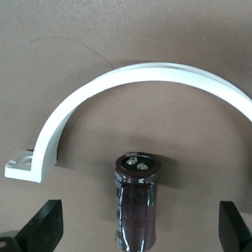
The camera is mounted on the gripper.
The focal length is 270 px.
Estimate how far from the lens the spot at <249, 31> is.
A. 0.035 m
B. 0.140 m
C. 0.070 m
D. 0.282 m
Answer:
B. 0.140 m
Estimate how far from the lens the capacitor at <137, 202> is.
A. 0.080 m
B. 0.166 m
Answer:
B. 0.166 m
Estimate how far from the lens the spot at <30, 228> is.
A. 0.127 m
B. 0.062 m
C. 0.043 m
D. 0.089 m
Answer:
A. 0.127 m
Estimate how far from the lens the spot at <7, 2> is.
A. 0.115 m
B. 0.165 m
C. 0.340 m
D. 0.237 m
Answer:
B. 0.165 m
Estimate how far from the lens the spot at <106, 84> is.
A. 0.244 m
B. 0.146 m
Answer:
B. 0.146 m
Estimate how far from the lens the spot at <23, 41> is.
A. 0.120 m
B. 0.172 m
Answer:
B. 0.172 m
